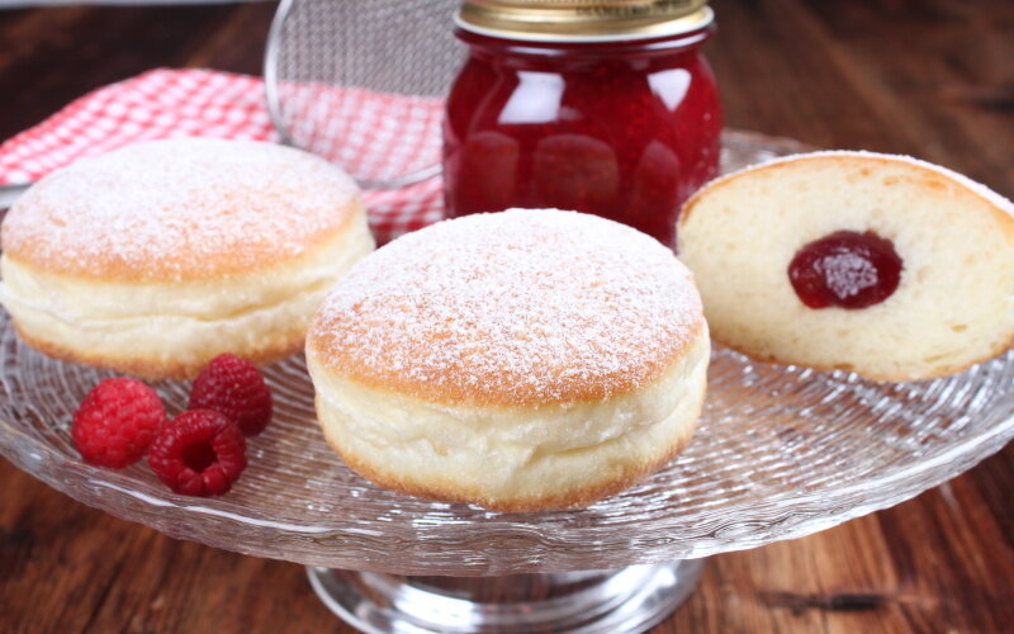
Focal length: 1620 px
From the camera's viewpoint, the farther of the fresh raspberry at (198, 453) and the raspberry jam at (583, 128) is the raspberry jam.
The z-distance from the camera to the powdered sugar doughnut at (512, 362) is 13.2 in.
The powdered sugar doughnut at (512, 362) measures 3.3 in across.
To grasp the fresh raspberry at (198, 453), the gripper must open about 0.8 in.
